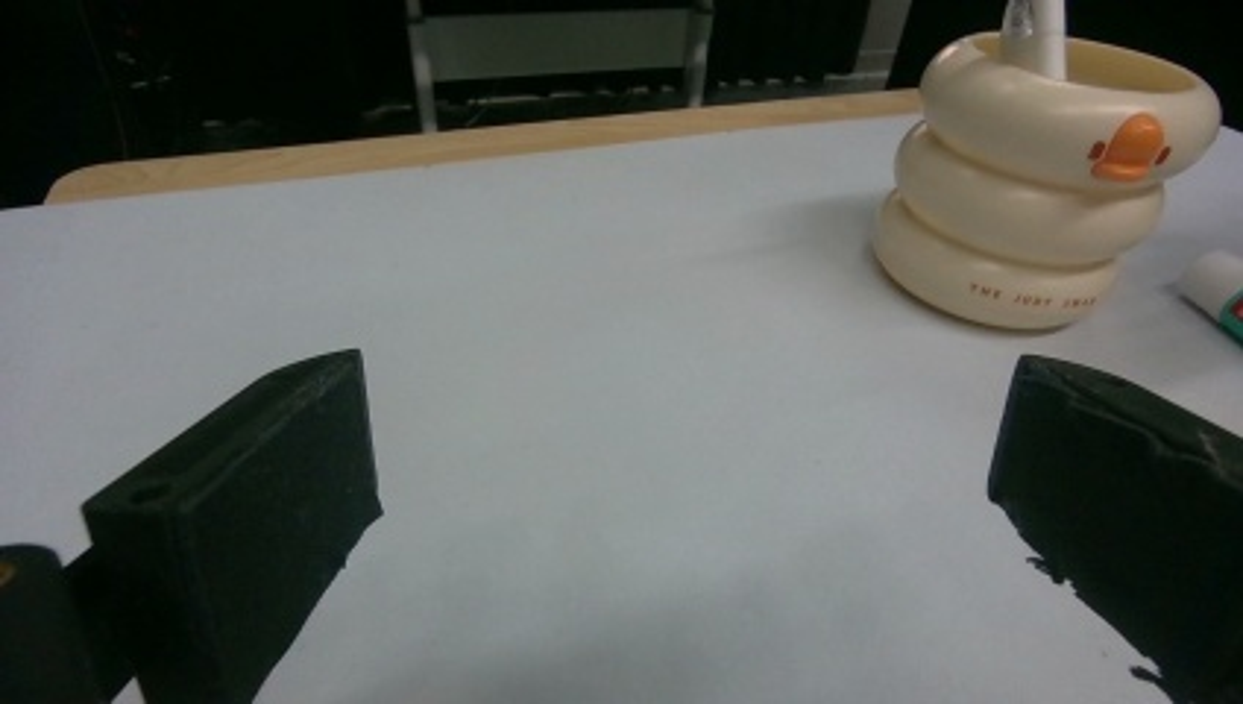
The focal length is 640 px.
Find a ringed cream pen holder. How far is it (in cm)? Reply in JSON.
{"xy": [1039, 159], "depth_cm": 22.4}
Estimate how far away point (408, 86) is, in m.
1.847
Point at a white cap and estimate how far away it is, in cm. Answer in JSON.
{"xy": [1209, 286], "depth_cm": 28.6}
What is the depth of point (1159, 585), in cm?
6.7
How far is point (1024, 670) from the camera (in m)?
0.162
